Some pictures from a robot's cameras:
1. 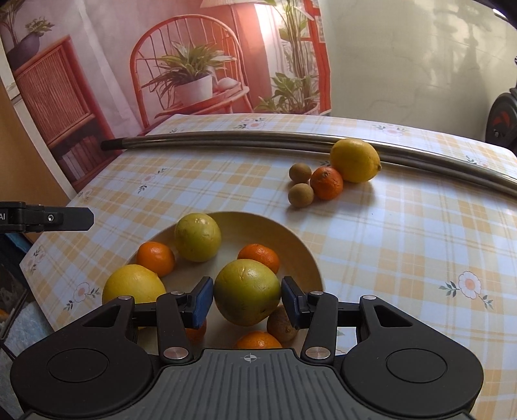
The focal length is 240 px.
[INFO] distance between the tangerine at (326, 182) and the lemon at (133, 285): 216 mm
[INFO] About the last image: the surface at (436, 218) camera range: 213 mm
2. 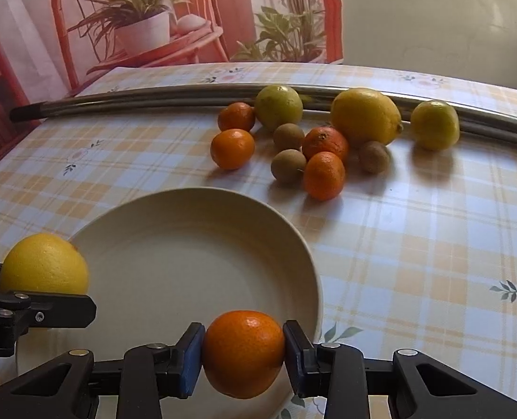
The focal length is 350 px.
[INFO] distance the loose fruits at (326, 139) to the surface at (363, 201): 57 mm
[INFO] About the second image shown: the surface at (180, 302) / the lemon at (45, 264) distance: 89 mm
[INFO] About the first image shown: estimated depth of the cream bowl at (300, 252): 200 mm
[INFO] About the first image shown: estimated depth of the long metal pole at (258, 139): 365 mm
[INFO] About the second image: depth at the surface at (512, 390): 138 mm
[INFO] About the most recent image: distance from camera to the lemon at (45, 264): 172 mm
